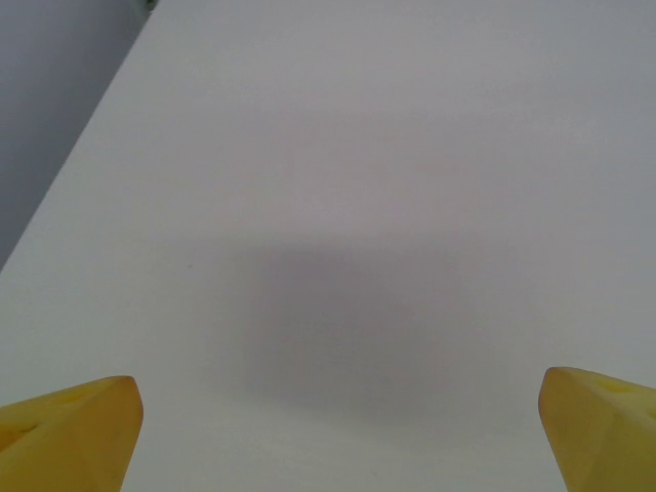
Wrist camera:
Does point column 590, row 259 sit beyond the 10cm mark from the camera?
yes
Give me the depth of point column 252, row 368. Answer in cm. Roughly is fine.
21cm from the camera.
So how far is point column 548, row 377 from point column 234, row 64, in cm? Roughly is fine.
approx 32cm
